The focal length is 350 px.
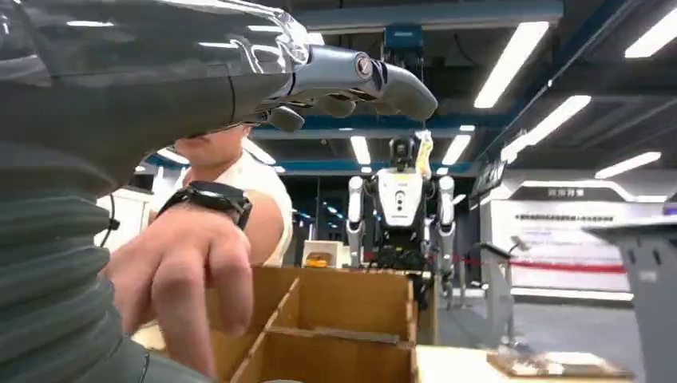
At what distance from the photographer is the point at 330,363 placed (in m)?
0.216

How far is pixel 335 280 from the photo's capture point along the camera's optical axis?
0.989 feet

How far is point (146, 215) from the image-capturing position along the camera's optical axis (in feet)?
2.253

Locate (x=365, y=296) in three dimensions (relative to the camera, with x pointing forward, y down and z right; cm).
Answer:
(29.5, 8.8, 2.4)

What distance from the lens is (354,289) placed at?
298 millimetres

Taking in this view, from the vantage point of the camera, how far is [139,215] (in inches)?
26.47

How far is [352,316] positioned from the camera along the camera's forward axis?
296 mm

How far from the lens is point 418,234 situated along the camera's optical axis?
6.417 ft

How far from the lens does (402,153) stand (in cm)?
203.0

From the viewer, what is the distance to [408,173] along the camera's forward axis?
1939 millimetres
